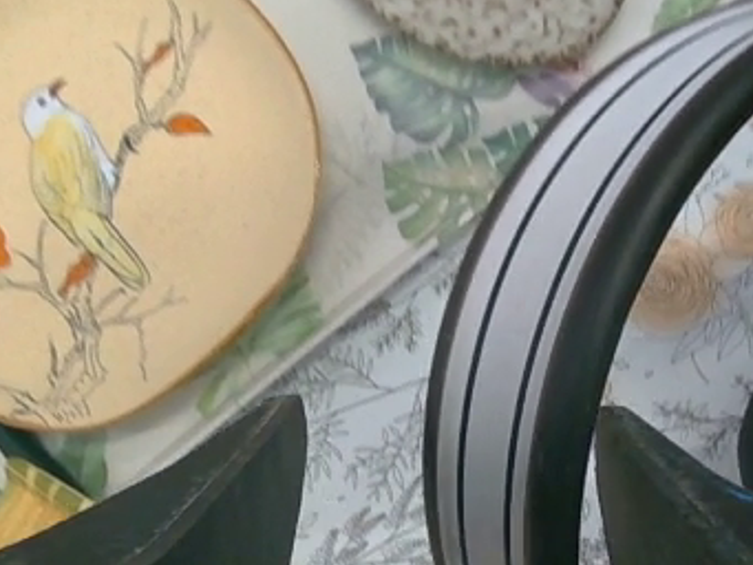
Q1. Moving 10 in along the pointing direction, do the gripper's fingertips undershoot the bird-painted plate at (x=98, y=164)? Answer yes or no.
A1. no

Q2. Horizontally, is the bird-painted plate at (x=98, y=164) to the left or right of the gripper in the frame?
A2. left

